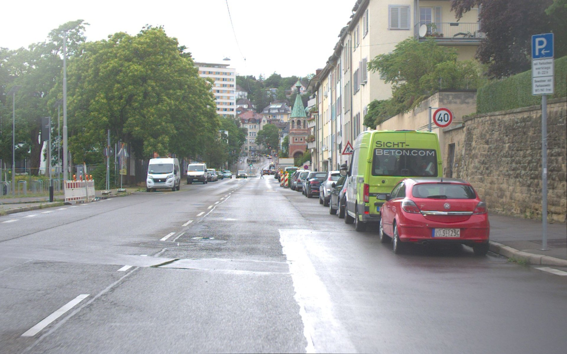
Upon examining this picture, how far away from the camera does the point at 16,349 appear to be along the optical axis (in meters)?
8.25

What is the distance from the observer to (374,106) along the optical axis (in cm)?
7115

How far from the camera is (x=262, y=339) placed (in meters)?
8.88

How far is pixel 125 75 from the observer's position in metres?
76.7

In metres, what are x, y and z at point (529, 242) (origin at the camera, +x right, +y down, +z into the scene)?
(4.72, 1.30, 19.24)

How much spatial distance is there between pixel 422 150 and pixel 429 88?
22046 mm

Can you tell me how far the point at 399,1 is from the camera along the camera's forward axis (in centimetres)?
6805

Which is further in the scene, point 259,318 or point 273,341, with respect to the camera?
point 259,318

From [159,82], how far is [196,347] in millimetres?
70523

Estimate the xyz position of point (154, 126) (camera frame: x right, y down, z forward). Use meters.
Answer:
(-9.84, -3.60, 78.18)

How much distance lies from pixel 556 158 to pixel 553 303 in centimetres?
1601

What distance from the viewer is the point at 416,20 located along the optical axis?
68.0 metres

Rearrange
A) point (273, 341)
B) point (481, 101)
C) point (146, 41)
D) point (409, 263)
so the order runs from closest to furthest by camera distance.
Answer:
1. point (273, 341)
2. point (409, 263)
3. point (481, 101)
4. point (146, 41)

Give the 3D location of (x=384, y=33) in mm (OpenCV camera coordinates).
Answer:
(6898, -9362, 68019)

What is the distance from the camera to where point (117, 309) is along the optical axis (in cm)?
1063

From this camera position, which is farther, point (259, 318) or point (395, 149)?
point (395, 149)

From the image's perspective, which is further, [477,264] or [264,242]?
[264,242]

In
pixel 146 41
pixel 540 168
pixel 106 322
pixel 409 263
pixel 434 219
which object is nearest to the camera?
pixel 106 322

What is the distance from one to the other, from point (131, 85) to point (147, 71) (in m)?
1.59

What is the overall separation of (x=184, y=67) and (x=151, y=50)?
2.85 meters

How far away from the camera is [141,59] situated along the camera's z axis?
78.1 meters

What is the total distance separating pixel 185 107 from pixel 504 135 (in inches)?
1937

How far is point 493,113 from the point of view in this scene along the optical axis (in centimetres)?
3431
